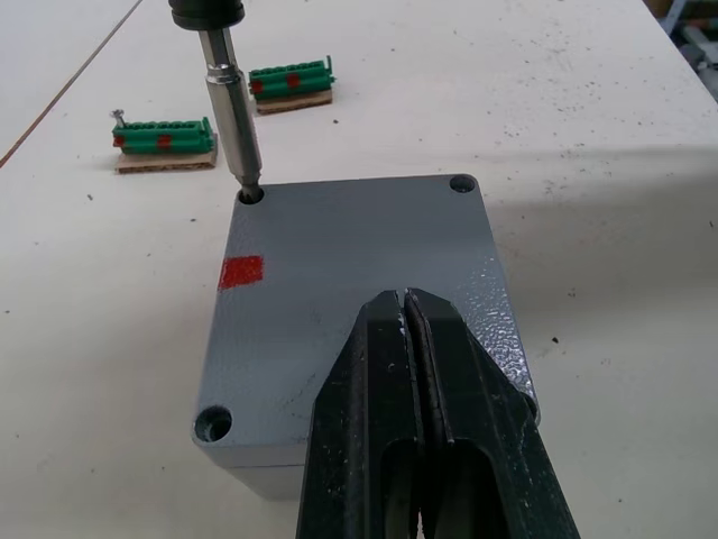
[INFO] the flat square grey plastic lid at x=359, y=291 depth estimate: 10.7cm
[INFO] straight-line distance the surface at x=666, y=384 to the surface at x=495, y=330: 9.3cm
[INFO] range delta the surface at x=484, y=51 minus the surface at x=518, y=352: 19.7cm
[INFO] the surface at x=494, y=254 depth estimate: 11.2cm
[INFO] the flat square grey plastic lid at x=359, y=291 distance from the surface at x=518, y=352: 3.8cm
